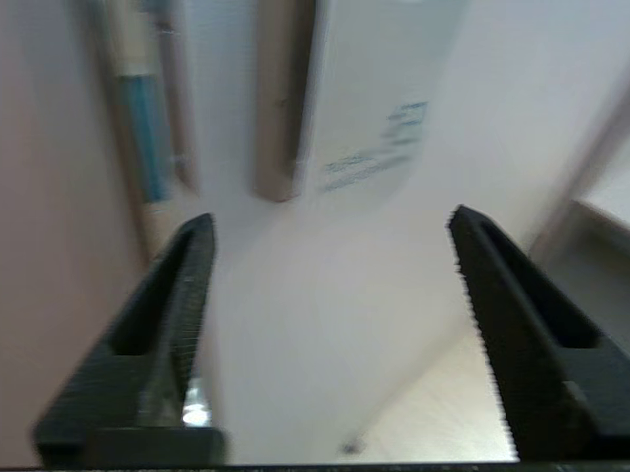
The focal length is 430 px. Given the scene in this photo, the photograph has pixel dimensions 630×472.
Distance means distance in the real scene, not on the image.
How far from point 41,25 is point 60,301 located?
9.19 inches

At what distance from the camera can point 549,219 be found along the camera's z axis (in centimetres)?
104.9

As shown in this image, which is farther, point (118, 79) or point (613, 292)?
point (613, 292)

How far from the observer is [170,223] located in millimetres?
278

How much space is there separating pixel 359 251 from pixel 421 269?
19.9 centimetres

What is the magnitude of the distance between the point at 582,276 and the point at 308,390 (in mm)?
1098

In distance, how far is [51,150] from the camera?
0.280m

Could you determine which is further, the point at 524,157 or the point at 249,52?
the point at 524,157

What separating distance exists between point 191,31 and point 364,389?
26.82 inches

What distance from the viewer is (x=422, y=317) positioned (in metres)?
0.753

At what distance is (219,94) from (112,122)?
0.070 metres

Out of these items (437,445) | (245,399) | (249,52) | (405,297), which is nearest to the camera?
(249,52)

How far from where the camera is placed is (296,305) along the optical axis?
394 mm

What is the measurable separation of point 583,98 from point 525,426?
0.734 m

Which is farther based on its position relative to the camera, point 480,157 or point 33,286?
point 480,157

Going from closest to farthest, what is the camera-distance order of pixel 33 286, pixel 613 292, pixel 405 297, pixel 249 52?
pixel 249 52 < pixel 33 286 < pixel 405 297 < pixel 613 292

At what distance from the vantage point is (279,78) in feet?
0.750

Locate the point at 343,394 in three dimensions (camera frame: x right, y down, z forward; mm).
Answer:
(45, 254, 678)

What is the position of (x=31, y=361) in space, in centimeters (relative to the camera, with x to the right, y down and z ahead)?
(-25.7, 11.4, 37.2)

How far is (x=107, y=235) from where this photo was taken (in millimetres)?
322

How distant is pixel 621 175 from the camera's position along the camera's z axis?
1099 mm

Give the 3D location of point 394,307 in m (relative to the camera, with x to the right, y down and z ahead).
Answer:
(0.111, 0.100, 0.603)

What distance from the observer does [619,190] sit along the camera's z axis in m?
1.068
